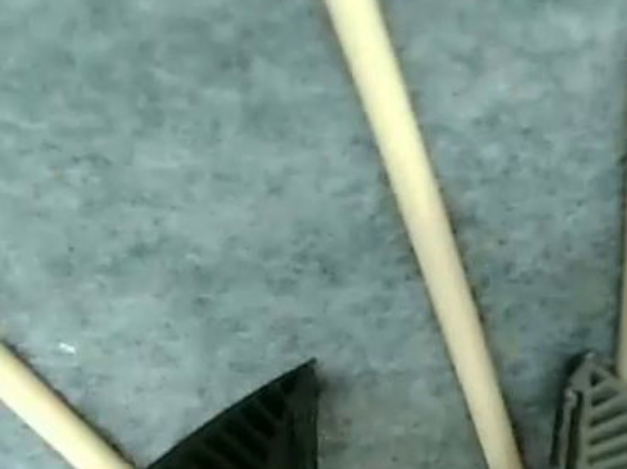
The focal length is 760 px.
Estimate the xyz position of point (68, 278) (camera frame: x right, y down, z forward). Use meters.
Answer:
(-0.032, 0.006, 0.103)

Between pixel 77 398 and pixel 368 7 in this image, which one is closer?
pixel 368 7

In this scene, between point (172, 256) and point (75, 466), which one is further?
point (75, 466)

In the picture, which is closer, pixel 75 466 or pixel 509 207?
pixel 509 207

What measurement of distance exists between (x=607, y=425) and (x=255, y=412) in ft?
0.157

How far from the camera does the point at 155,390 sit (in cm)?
11.2

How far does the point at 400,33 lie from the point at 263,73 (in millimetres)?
16

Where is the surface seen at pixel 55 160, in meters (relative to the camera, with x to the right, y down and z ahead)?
(-0.031, -0.009, 0.094)

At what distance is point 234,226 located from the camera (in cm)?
9.7

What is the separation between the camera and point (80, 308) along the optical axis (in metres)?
0.105

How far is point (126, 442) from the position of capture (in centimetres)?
11.9

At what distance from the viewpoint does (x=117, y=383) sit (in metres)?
0.112

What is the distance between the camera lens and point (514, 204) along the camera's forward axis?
0.321 ft

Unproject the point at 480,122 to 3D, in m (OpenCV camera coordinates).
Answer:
(0.020, -0.013, 0.092)

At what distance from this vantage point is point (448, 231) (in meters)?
0.097

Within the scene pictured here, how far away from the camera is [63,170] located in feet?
0.309

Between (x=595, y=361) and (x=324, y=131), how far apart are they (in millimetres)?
53

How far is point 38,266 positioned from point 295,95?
0.042m

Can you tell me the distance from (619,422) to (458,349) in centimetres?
2.3

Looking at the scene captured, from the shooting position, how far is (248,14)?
8.3cm

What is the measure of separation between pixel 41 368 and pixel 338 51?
63mm
